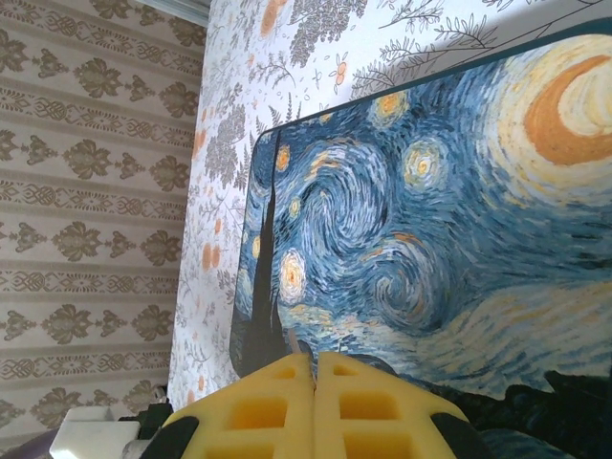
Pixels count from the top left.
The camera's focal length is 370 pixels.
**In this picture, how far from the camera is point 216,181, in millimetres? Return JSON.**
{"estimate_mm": 505}

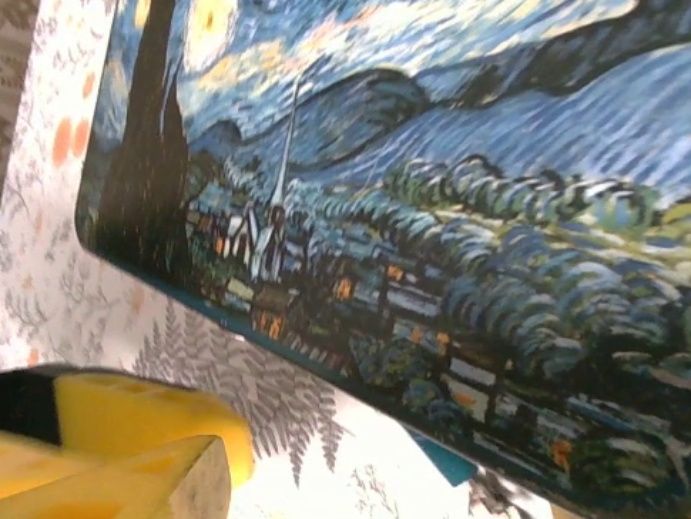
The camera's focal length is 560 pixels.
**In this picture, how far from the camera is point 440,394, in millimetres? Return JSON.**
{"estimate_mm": 68}

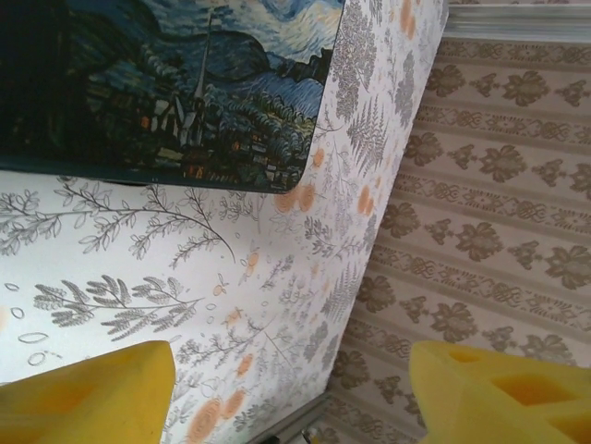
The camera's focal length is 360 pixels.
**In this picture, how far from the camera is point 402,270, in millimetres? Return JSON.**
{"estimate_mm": 637}

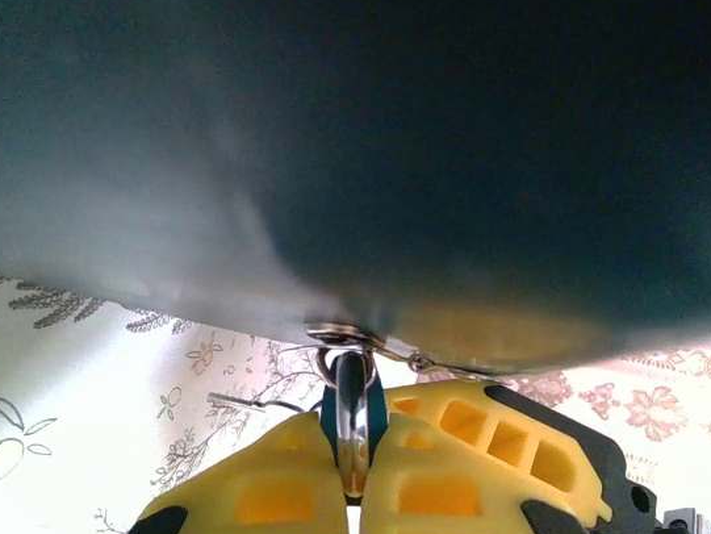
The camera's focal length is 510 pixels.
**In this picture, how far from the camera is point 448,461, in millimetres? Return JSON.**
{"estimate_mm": 74}

